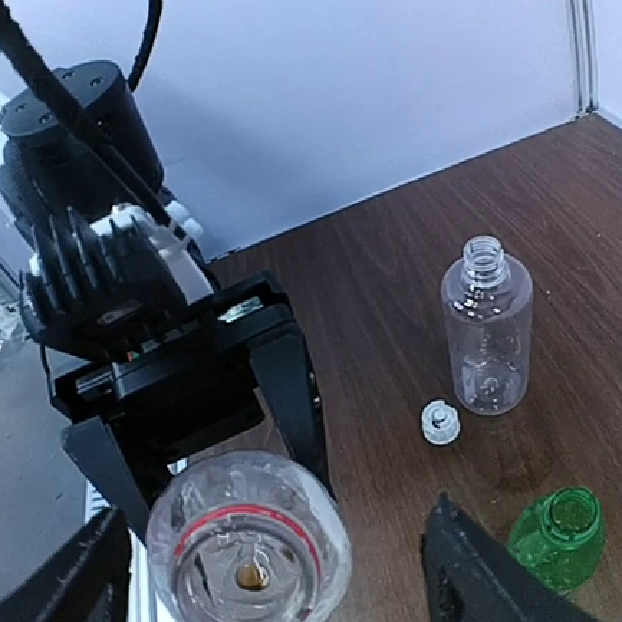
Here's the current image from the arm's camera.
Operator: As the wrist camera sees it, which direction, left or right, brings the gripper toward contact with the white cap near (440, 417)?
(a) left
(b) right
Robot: b
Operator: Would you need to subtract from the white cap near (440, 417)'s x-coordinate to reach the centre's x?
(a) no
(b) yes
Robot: b
